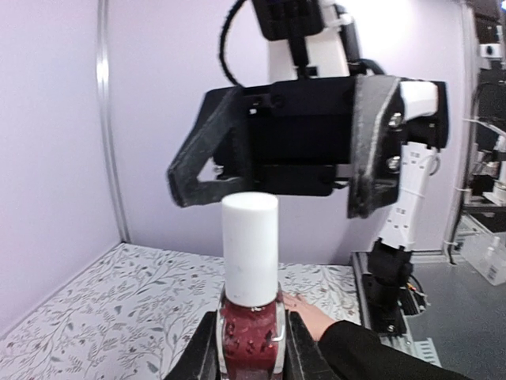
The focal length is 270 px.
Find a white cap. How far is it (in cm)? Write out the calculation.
Pixel: (250, 213)
Endpoints: (224, 249), (277, 249)
Apparent size = 277 - 224 = 53 px
True size ≈ 1.4 cm
Depth = focal length * true size / apparent size = 270 * 1.4 / 53 = 7.1 cm
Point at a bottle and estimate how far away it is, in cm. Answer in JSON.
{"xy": [250, 324], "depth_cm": 7.0}
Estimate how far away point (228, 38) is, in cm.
61.2
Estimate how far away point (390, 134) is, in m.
0.115
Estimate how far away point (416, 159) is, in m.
0.409
